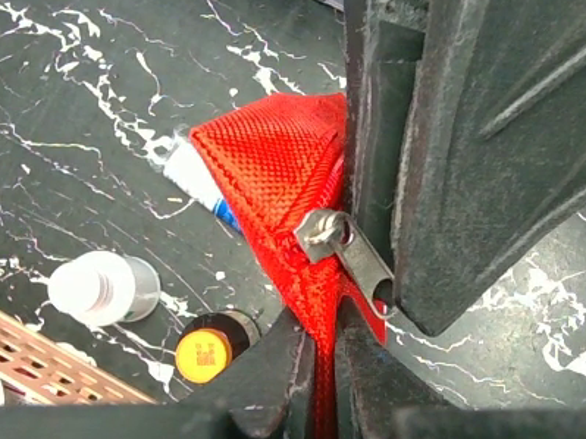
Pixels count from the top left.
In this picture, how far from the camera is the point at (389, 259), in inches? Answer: 4.7 in
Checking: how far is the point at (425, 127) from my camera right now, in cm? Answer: 9.1 cm
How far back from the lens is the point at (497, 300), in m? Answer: 0.407 m
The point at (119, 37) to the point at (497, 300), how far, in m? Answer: 0.342 m
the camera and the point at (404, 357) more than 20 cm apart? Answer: yes
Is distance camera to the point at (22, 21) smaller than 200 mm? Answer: no
